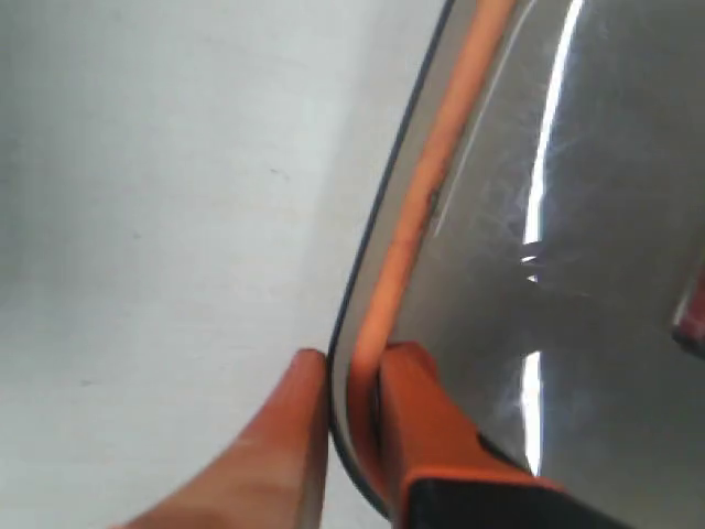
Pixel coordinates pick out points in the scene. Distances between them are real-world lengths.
The estimated distance from the spot at pixel 546,96 to the spot at pixel 571,117 is 0.4 in.
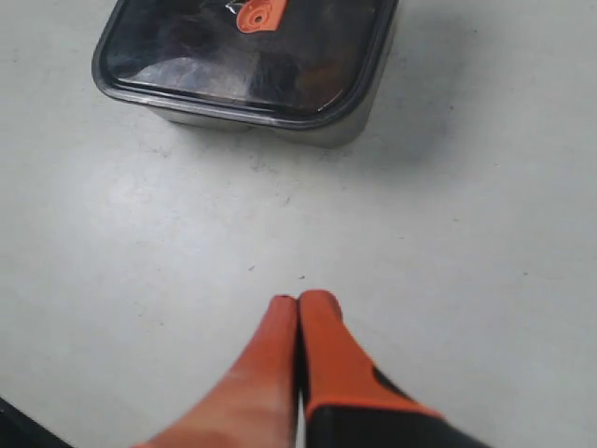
The estimated distance from the spot at pixel 362,226 to the spot at pixel 317,96 is 3.7 in.
